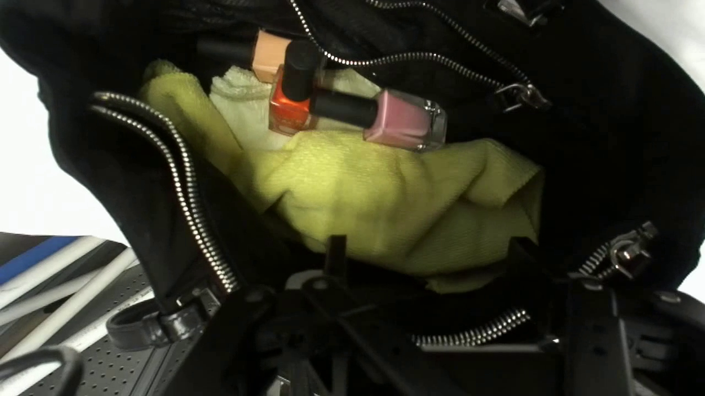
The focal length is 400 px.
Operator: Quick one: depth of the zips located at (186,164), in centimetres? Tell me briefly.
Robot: The zips located at (186,164) lies at roughly 16.7 centimetres from the camera.
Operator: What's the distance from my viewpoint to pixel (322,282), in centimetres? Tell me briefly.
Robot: The range from the camera to pixel (322,282) is 12.2 centimetres.
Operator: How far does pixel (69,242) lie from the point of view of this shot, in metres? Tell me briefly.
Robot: From the viewpoint of this photo, pixel (69,242) is 0.818 metres away.
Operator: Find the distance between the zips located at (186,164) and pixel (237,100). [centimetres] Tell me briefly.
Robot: The zips located at (186,164) and pixel (237,100) are 10.4 centimetres apart.
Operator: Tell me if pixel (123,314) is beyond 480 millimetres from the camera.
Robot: no
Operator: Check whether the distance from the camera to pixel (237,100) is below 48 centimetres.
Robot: yes
